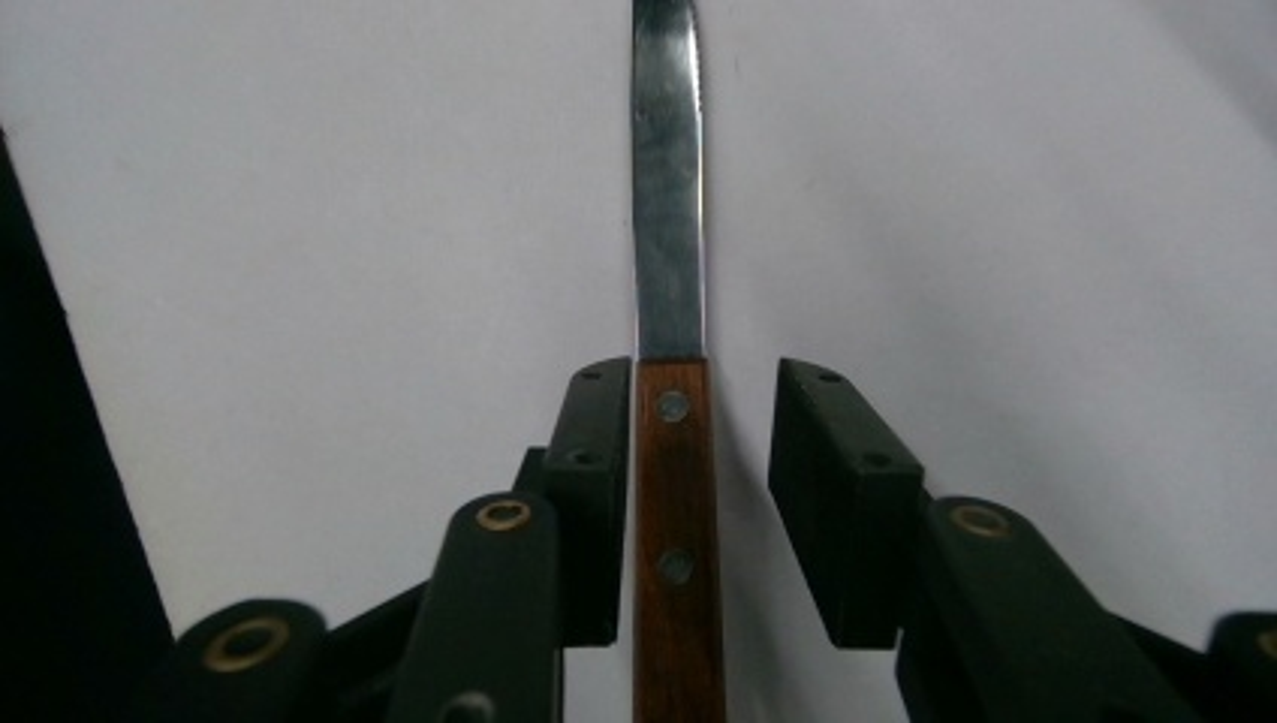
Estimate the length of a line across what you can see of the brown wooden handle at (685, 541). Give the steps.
Physical size ≈ 1.1 cm
Edge pixels: (636, 543), (714, 540)
Size in pixels = √((714 − 636)² + (543 − 540)²) = 78 px
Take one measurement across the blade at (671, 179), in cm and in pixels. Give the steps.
Physical size ≈ 1.4 cm
Edge pixels: (633, 179), (700, 179)
Size in pixels = 700 − 633 = 67 px
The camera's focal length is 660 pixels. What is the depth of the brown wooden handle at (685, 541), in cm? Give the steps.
Depth = focal length × physical size / size in pixels = 660 × 1.1 / 78 = 9.3 cm
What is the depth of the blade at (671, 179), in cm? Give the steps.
Depth = focal length × physical size / size in pixels = 660 × 1.4 / 67 = 13.8 cm
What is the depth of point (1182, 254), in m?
0.12
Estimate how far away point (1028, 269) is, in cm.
12.5
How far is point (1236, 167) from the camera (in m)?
0.13
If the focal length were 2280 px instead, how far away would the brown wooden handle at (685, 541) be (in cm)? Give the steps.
Depth = focal length × physical size / size in pixels = 2280 × 1.1 / 78 = 32.2 cm
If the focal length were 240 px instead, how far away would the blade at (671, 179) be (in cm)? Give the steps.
Depth = focal length × physical size / size in pixels = 240 × 1.4 / 67 = 5.0 cm
